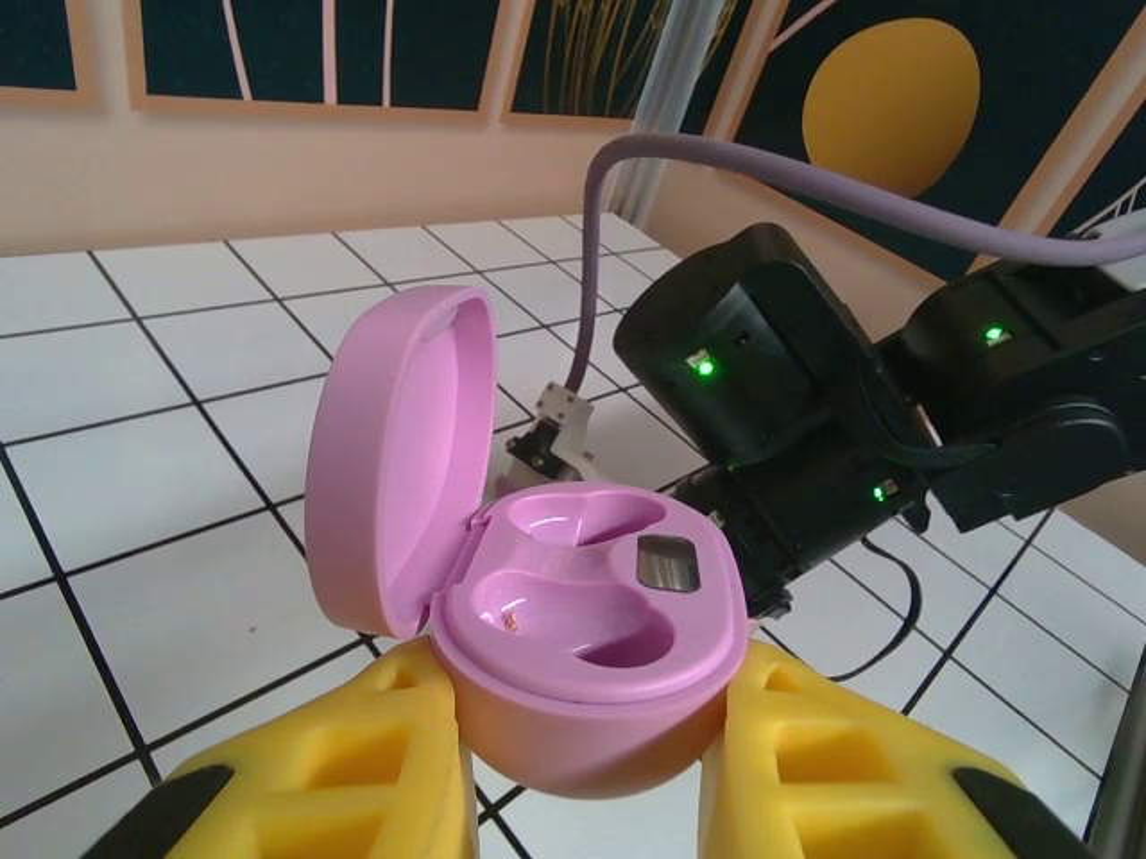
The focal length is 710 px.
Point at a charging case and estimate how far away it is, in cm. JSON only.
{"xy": [579, 607], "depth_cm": 9.0}
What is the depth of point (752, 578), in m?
0.27
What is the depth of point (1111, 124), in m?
0.60
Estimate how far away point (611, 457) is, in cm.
51.3
